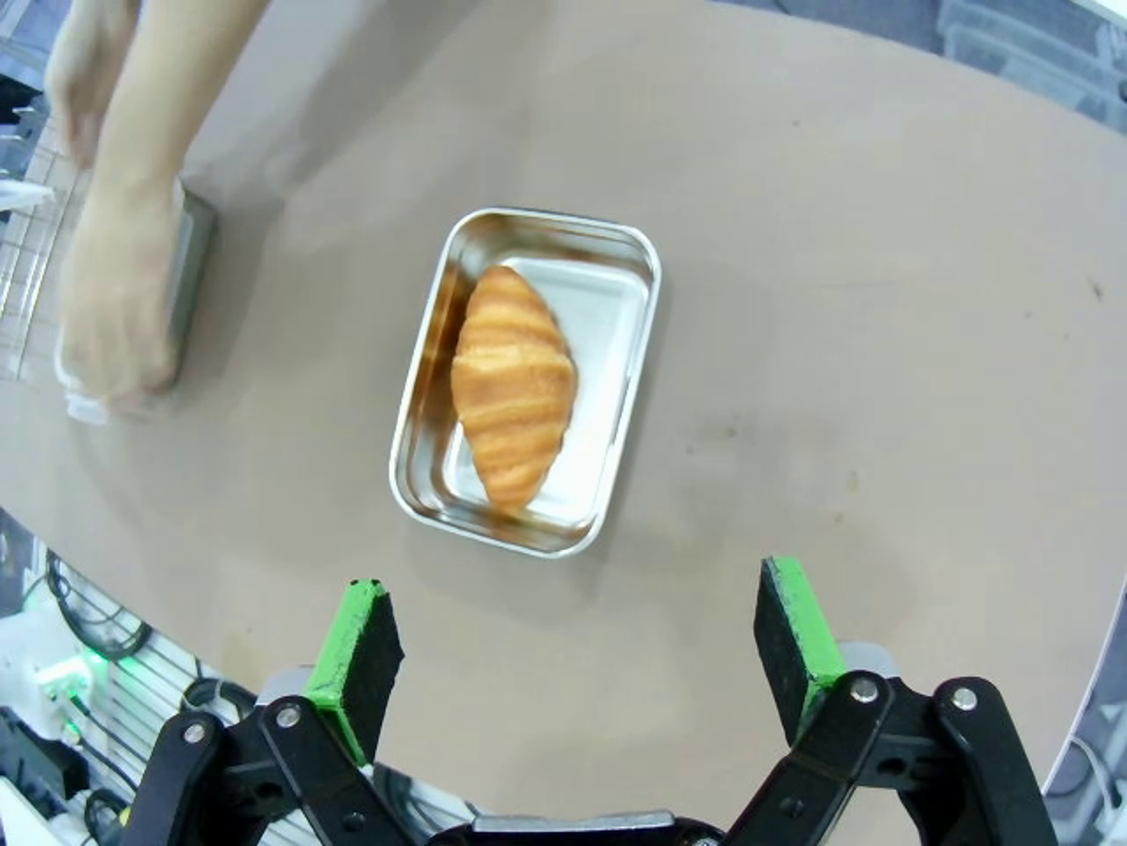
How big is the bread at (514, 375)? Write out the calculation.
Actual size: about 12.4 cm
Opposite edges: (487, 493), (535, 289)
Apparent size = sqrt((535 - 487)^2 + (493 - 289)^2) = 210 px
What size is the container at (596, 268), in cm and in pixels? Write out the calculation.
Actual size: about 19.0 cm
Opposite edges: (485, 542), (562, 216)
Apparent size = sqrt((562 - 485)^2 + (542 - 216)^2) = 335 px
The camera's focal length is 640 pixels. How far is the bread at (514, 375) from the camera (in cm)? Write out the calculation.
Depth = focal length * actual size / apparent size = 640 * 12.4 / 210 = 37.8 cm
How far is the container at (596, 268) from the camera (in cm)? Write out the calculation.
Depth = focal length * actual size / apparent size = 640 * 19.0 / 335 = 36.3 cm
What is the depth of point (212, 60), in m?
0.28
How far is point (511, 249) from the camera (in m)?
0.38
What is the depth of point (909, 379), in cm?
34.5
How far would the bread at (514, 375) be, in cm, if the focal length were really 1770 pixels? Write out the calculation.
Depth = focal length * actual size / apparent size = 1770 * 12.4 / 210 = 104.5 cm
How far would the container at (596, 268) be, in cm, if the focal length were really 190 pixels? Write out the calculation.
Depth = focal length * actual size / apparent size = 190 * 19.0 / 335 = 10.8 cm
